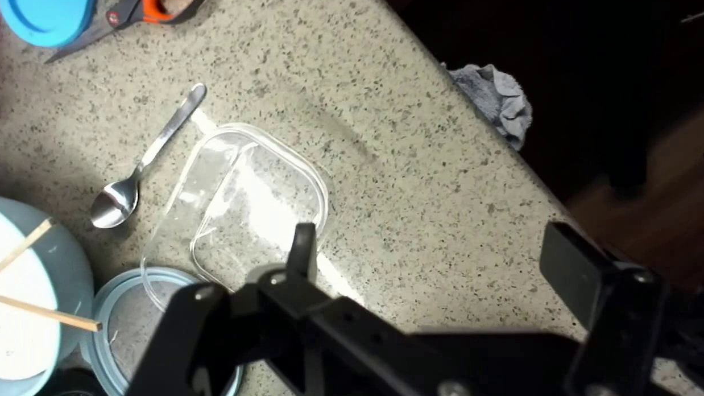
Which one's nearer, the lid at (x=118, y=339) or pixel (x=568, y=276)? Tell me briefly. Pixel (x=568, y=276), by the look of it.
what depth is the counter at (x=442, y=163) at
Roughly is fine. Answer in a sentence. The camera is 37cm from the counter at (x=442, y=163).
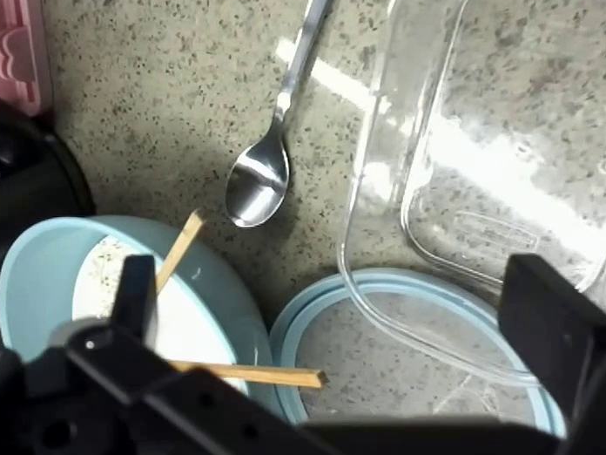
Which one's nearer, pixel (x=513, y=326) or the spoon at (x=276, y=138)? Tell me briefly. Pixel (x=513, y=326), by the look of it.
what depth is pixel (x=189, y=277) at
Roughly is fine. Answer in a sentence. The camera is 35cm from pixel (x=189, y=277).
